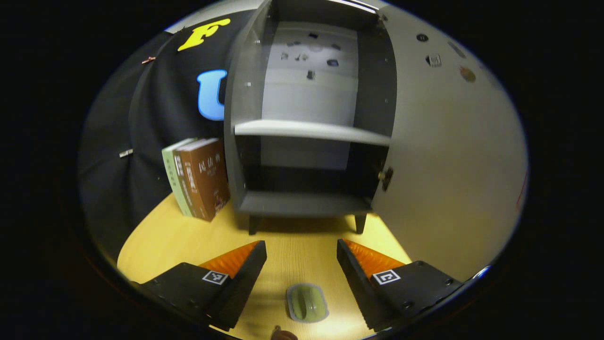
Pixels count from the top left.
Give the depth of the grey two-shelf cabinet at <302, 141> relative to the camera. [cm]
Depth: 55 cm.
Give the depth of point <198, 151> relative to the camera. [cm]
Depth: 34 cm.
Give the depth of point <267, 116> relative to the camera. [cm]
Depth: 52 cm.
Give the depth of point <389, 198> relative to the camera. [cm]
Depth: 29 cm.
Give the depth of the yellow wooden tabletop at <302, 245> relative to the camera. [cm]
Depth: 37 cm.
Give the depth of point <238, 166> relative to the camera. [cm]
Depth: 31 cm.
